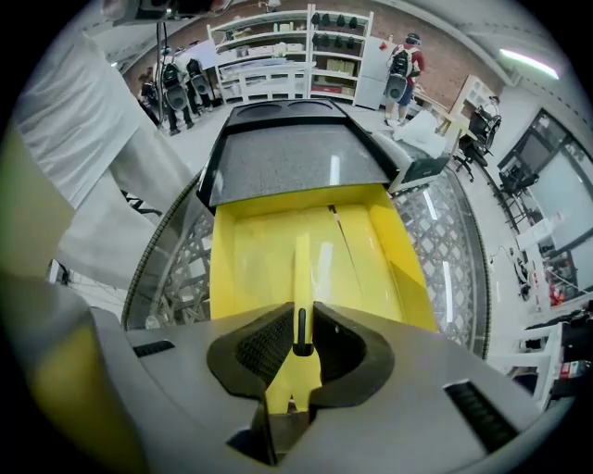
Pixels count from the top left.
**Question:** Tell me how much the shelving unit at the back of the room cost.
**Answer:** The photo can't show what the shelving unit cost.

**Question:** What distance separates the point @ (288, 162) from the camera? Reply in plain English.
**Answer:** The point @ (288, 162) is at a depth of 14 cm.

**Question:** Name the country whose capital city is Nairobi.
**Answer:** Kenya

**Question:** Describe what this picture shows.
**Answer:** A fisheye view from a gripper with black fingers shows an open yellow container in front of it, with people wearing backpacks and white shelves in the room behind.

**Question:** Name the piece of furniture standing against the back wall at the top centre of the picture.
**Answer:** A white shelving unit

